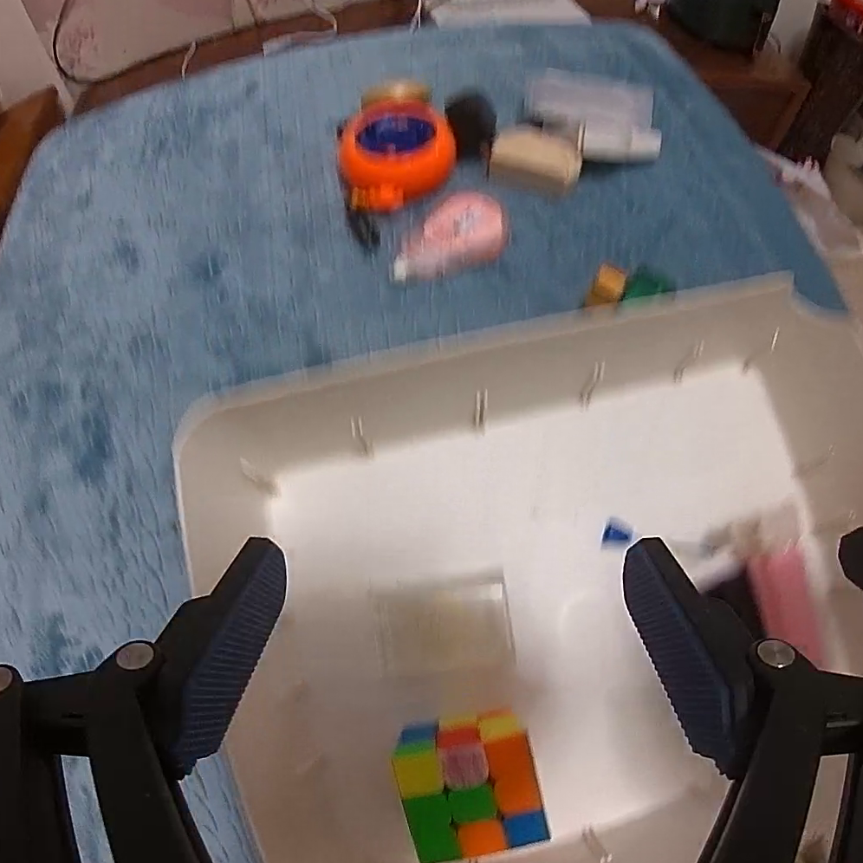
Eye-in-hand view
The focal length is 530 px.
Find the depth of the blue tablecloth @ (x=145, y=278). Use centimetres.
31.1
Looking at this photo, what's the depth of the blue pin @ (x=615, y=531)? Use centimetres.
25.5
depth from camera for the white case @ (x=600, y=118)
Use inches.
12.6
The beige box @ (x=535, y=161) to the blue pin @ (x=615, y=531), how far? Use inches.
9.1
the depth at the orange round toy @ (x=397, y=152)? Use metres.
0.306
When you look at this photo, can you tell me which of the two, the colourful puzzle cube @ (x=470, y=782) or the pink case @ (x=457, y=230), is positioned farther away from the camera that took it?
pink case
